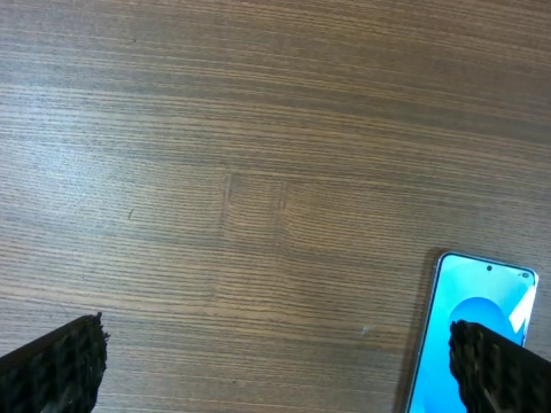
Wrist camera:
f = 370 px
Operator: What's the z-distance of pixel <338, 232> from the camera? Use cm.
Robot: 24.9 cm
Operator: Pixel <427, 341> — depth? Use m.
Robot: 0.244 m
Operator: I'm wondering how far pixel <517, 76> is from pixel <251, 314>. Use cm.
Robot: 24.8 cm
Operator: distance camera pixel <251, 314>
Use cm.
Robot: 24.5 cm
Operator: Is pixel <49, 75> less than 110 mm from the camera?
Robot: nope
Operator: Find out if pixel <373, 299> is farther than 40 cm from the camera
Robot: nope
